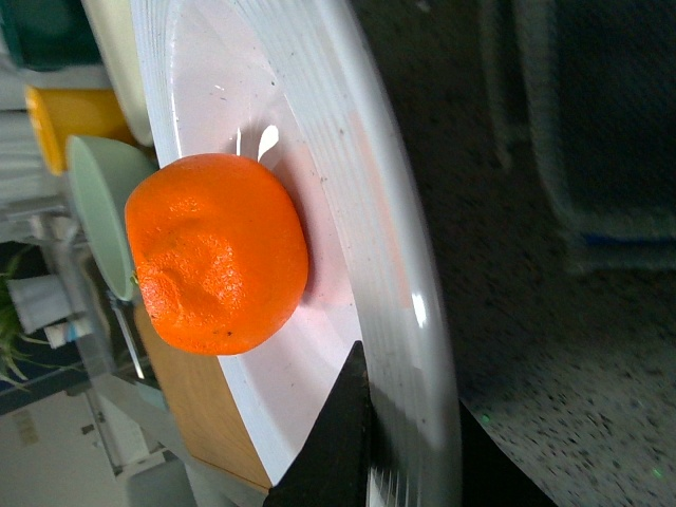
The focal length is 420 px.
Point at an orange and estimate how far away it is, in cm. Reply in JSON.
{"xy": [217, 242], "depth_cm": 13.4}
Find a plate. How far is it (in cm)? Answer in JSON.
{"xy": [233, 71], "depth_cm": 15.8}
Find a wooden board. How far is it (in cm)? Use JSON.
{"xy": [193, 385], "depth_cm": 43.5}
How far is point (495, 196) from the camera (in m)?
0.13
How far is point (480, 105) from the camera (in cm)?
12.2
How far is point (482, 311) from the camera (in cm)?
14.8
